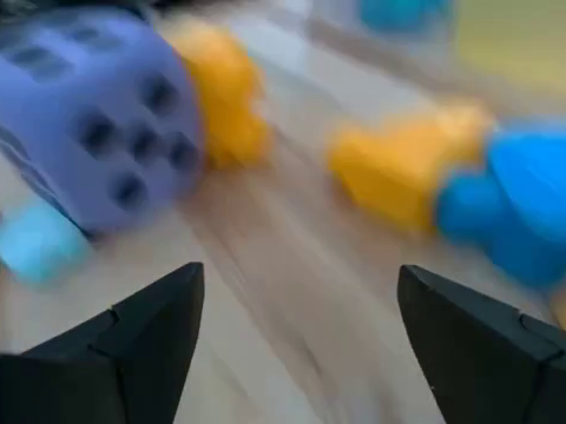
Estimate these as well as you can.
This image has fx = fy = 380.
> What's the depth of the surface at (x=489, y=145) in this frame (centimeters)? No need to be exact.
I'd estimate 16 centimetres.
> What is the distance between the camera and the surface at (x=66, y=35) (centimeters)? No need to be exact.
It's 16 centimetres away.
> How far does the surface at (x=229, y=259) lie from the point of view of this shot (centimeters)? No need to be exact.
Looks like 17 centimetres.
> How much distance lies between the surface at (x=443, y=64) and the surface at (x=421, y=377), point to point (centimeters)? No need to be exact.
The distance is about 23 centimetres.
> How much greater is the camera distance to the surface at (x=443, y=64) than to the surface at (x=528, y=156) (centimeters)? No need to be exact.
The surface at (x=443, y=64) is 12 centimetres farther back.
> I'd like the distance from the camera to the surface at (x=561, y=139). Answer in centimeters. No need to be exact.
The surface at (x=561, y=139) sits about 16 centimetres away.
